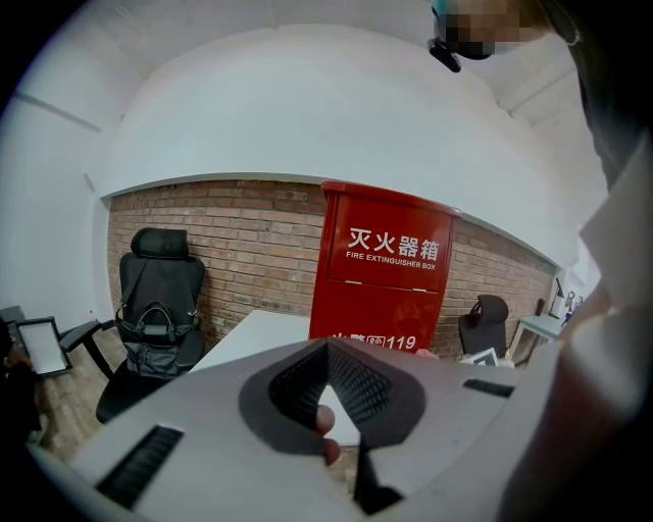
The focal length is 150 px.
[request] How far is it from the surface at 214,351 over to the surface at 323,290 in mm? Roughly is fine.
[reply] 447 mm
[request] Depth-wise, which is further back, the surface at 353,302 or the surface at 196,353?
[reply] The surface at 196,353
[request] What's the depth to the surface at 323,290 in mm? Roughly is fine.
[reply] 345 mm
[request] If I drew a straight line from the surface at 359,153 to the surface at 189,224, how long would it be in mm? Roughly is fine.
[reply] 1032 mm
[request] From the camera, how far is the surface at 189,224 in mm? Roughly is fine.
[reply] 754 mm
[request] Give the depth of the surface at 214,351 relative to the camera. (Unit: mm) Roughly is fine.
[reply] 413 mm
